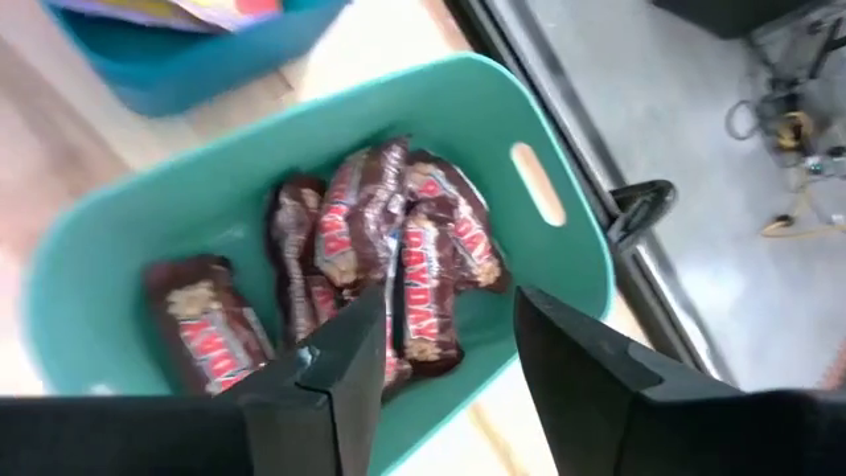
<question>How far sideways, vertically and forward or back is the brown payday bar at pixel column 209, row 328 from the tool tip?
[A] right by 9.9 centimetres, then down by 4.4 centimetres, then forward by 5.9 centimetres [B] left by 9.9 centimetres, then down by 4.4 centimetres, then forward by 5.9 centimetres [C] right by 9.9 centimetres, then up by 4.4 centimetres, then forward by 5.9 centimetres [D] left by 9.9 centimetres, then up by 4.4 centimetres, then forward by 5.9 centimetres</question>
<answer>[B]</answer>
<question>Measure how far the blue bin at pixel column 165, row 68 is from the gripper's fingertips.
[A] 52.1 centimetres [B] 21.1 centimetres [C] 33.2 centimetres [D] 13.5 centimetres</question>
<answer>[D]</answer>
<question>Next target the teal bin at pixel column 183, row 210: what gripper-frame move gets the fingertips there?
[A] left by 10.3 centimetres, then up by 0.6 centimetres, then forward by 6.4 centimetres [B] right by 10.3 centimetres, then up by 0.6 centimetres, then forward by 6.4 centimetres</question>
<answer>[A]</answer>
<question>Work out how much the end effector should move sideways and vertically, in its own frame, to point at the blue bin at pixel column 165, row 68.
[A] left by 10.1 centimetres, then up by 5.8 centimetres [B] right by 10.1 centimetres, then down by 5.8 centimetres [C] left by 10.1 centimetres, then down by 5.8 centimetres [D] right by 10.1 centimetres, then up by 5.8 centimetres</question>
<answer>[A]</answer>
